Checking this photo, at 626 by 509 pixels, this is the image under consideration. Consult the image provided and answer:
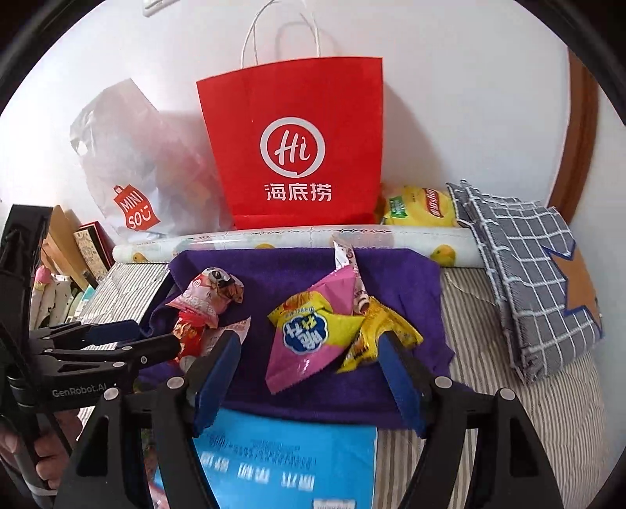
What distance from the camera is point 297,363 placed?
0.648 ft

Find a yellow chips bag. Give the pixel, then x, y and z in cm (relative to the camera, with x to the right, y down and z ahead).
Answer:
(423, 208), at (18.7, -10.5, 35.5)

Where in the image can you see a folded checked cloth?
(528,274)

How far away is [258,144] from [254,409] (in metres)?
0.297

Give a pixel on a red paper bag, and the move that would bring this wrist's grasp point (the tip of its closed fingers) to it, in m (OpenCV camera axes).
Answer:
(297,157), offset (-0.016, -0.184, 0.155)

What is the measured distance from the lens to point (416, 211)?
35.0 centimetres

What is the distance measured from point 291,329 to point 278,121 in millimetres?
239

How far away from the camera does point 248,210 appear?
1.176 feet

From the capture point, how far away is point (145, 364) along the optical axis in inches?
4.86

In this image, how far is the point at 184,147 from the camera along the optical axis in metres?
0.318

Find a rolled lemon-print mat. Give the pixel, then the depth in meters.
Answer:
(294, 239), 0.315 meters

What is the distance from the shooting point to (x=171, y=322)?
0.274m

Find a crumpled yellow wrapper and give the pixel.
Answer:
(376,333)

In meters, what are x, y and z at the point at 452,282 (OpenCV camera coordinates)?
(0.202, 0.015, 0.298)

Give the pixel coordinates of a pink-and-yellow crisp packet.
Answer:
(313, 337)

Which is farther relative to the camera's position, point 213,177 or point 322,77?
point 213,177

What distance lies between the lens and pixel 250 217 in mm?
367

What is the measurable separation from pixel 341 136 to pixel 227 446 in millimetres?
322

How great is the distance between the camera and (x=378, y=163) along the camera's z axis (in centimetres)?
26.8

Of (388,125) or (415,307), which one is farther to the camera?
(388,125)

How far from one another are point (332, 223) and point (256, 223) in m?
0.120

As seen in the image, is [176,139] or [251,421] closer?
[251,421]

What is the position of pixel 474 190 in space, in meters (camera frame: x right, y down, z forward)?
(0.241, -0.119, 0.277)
